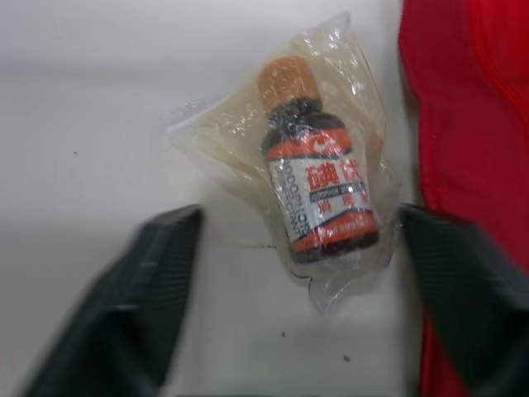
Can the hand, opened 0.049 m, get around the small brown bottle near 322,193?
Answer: yes
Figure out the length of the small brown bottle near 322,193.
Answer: about 6.2 cm
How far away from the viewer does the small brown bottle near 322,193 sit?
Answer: about 8.8 cm
